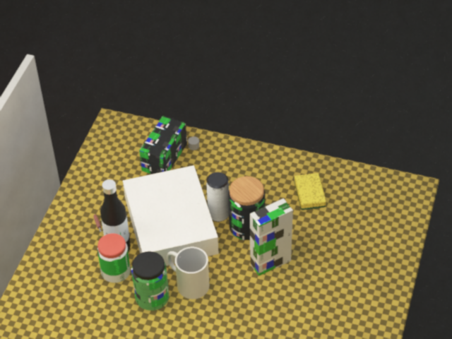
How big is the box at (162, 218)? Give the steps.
Real size ≈ 18.7 cm
Opposite edges: (133, 226), (207, 207)
Size in the image = √((207 - 133)² + (226 - 207)²) = 76 px
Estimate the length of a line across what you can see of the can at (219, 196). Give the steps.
Real size ≈ 4.8 cm
Opposite edges: (207, 196), (227, 196)
Size in the image = 227 - 207 = 20 px
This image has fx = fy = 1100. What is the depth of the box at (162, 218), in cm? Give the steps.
Depth = focal length × real size / size in the image = 1100 × 18.7 / 76 = 270.7 cm
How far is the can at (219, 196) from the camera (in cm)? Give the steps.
Depth = focal length × real size / size in the image = 1100 × 4.8 / 20 = 264.0 cm
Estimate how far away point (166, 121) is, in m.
2.851
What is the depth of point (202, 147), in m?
2.899
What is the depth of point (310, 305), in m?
2.564
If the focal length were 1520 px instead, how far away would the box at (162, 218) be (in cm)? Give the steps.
Depth = focal length × real size / size in the image = 1520 × 18.7 / 76 = 374.0 cm
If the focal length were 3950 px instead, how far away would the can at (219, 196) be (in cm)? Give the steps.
Depth = focal length × real size / size in the image = 3950 × 4.8 / 20 = 948.0 cm
